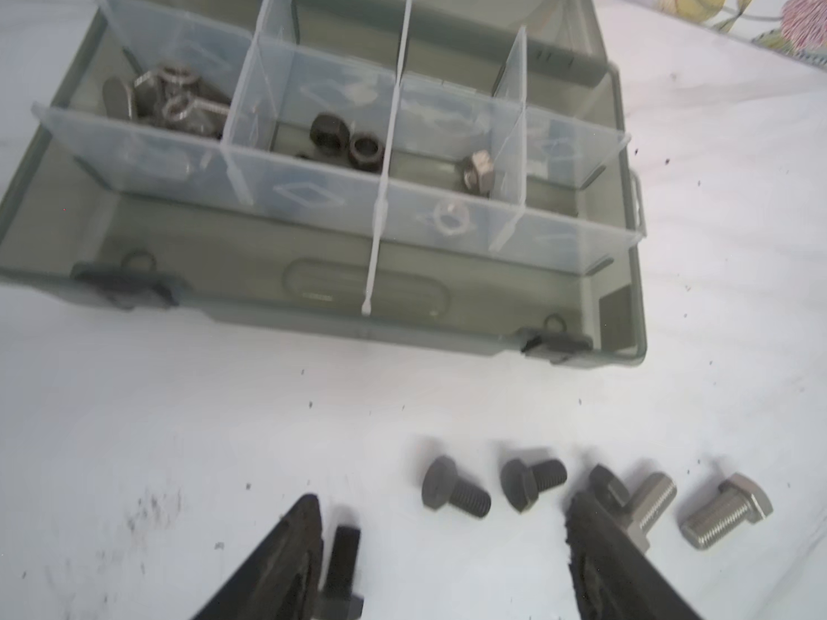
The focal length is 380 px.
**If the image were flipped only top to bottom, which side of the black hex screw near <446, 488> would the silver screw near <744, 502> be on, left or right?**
Right

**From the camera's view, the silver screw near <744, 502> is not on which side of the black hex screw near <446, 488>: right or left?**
Left

